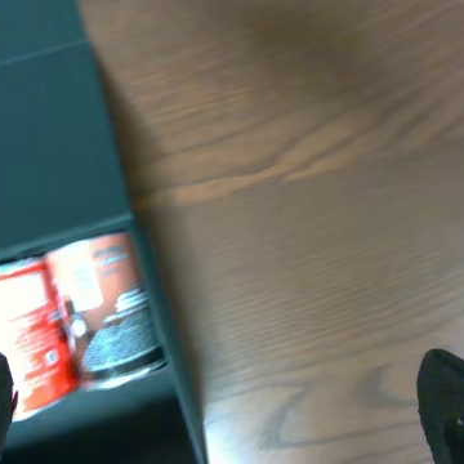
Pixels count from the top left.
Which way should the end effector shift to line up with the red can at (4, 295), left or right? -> left
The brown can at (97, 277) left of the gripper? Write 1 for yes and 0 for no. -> 1
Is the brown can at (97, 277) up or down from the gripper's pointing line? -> down
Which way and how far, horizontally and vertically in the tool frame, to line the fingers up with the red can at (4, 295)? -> left by 13.9 cm and down by 8.6 cm
